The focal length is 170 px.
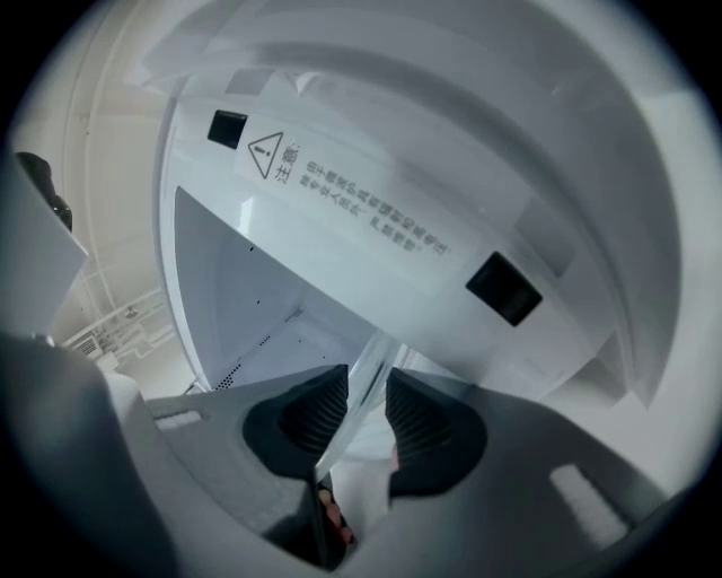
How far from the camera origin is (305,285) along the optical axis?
353 mm

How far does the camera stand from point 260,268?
0.187m

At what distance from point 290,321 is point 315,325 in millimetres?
57

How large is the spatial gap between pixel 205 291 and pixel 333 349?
28.5 cm

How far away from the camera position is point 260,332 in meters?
0.268

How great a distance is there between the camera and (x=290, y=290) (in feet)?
1.035

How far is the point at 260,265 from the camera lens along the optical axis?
7.24 inches

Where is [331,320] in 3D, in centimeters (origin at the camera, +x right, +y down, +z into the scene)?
(-7.7, 8.3, 38.4)

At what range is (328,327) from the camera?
0.384 m

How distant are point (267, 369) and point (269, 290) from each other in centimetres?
13.7

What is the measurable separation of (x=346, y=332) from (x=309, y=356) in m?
0.102

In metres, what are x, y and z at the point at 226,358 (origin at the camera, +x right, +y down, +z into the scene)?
(-0.196, 0.105, 0.191)

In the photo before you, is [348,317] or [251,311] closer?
[251,311]

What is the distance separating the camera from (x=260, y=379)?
229 millimetres

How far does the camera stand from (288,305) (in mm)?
334

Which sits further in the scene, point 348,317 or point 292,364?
point 348,317

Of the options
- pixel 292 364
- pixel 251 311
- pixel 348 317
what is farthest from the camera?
pixel 348 317
